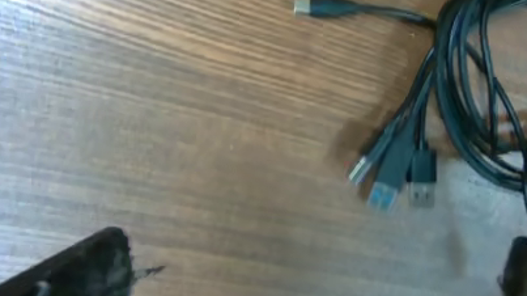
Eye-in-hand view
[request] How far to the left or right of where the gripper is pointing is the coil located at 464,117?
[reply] About 6.9 cm right.
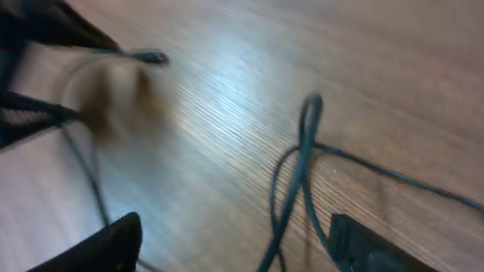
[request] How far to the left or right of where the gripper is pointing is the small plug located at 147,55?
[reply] About 9.3 cm left.
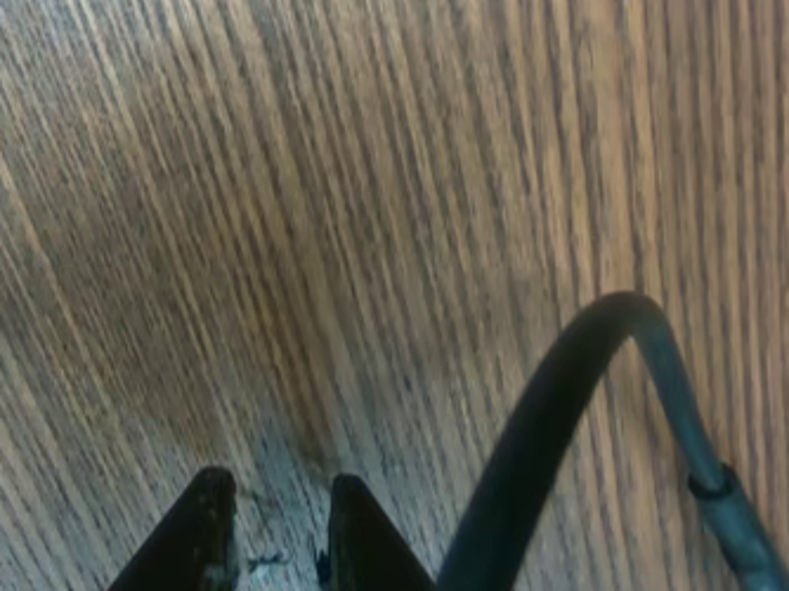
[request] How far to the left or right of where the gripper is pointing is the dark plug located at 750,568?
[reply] About 7.2 cm right.
